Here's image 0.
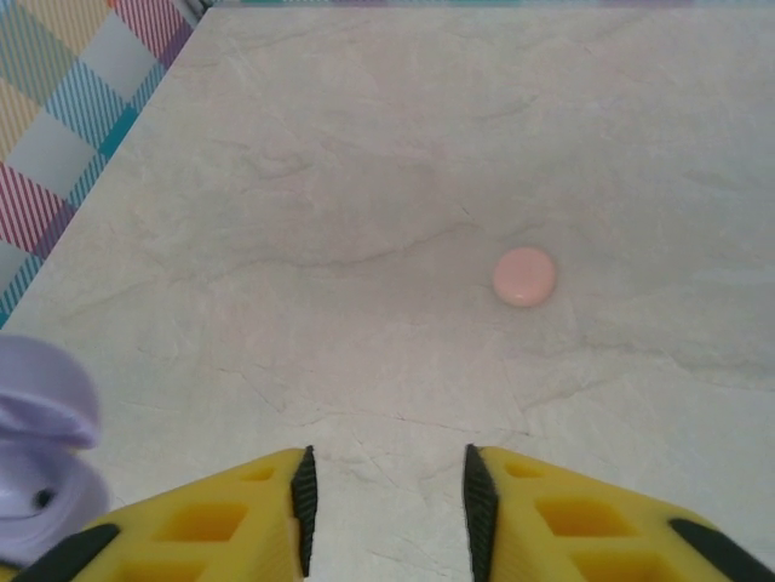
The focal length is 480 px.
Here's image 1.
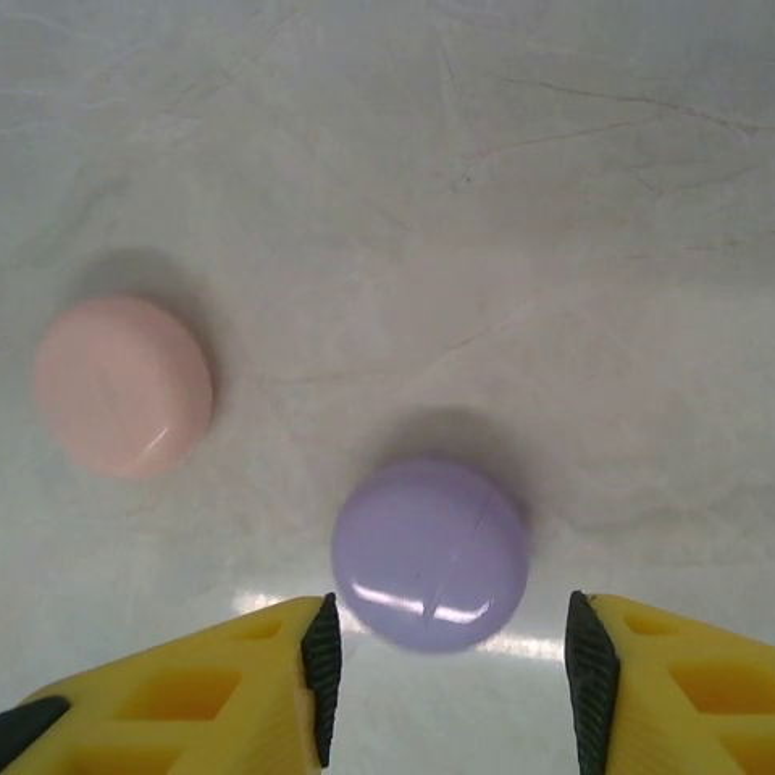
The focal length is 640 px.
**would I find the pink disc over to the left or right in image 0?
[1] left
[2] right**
[2]

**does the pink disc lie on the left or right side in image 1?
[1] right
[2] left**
[2]

